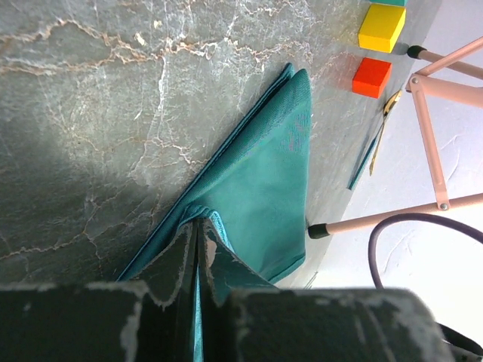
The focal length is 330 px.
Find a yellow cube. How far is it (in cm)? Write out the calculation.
Pixel: (383, 24)
Endpoints: (364, 20), (398, 34)
Apparent size = √((398 - 364)² + (34 - 20)²) = 37 px
True size ≈ 2.8 cm
Depth = focal length × true size / apparent size = 330 × 2.8 / 37 = 25.0 cm
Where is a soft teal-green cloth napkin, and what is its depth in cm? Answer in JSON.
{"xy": [247, 186], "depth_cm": 18.1}
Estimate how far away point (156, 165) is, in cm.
11.8
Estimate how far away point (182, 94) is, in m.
0.11
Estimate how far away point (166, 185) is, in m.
0.13
